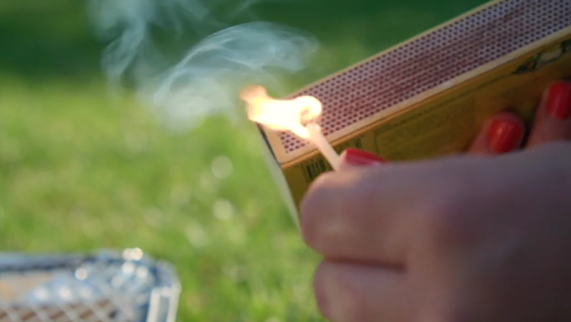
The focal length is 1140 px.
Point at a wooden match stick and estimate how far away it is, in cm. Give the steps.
Position in the image: (323, 145)
Edges: (308, 124), (338, 168)
Size in pixels = √((338 − 308)² + (168 − 124)²) = 53 px
True size ≈ 1.1 cm
Distance from the camera = focal length × true size ÷ size in pixels = 1140 × 1.1 ÷ 53 = 23.7 cm
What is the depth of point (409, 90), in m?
0.265
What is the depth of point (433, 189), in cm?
18.7
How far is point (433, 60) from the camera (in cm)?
26.8
